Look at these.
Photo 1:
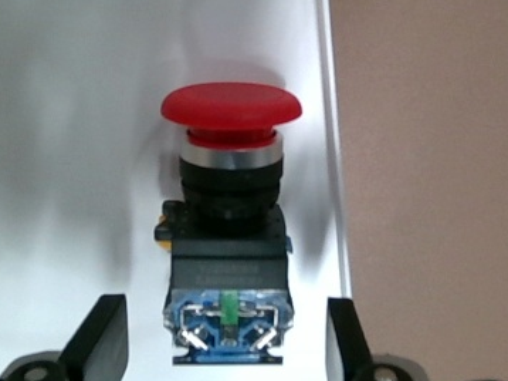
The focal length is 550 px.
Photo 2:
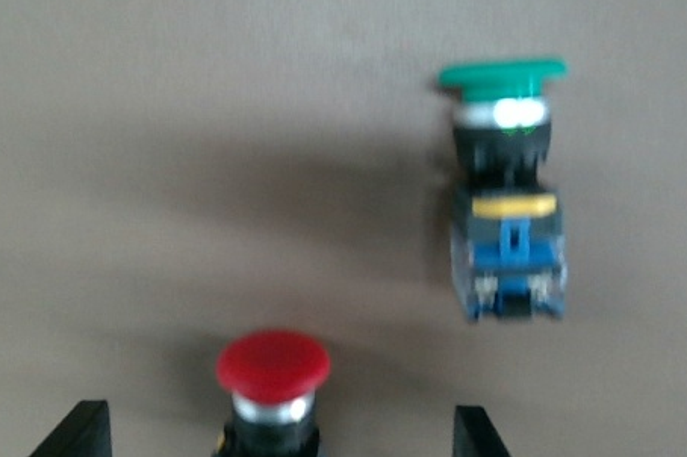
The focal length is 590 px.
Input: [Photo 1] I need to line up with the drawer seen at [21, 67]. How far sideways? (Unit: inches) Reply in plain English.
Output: 2.6 in to the left, approximately.
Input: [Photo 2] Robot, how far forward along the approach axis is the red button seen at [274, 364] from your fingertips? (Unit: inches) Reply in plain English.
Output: Close to 1.3 in.
